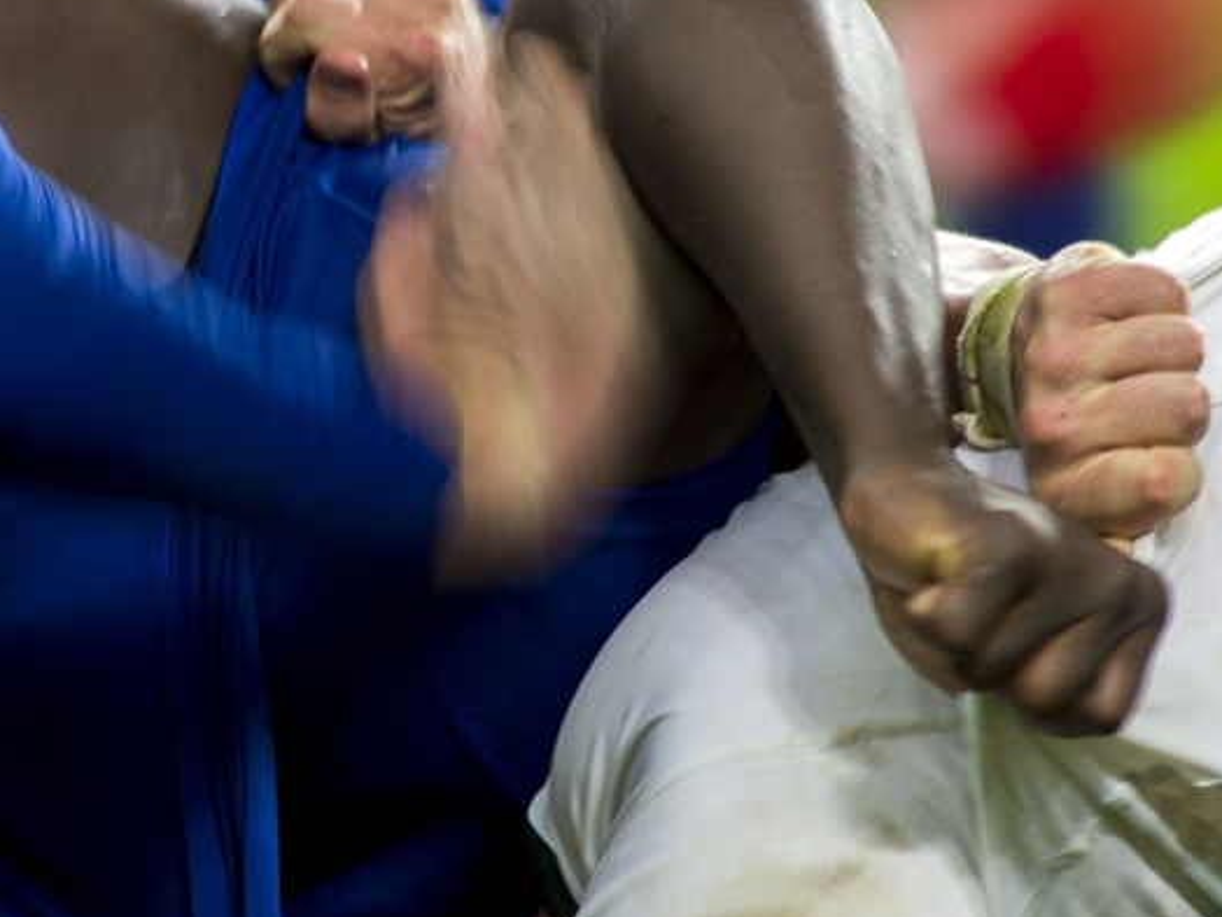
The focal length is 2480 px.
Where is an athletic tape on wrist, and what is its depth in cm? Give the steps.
Location: (992, 362)
Edge pixels: (980, 449), (1001, 274)
Size in the image = sqrt((1001 - 980)^2 + (449 - 274)^2) = 176 px
Actual size ≈ 6.0 cm
Distance = focal length * actual size / size in the image = 2480 * 6.0 / 176 = 84.5 cm
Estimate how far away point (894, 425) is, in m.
0.777
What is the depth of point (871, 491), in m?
0.763
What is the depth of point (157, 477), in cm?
77.4
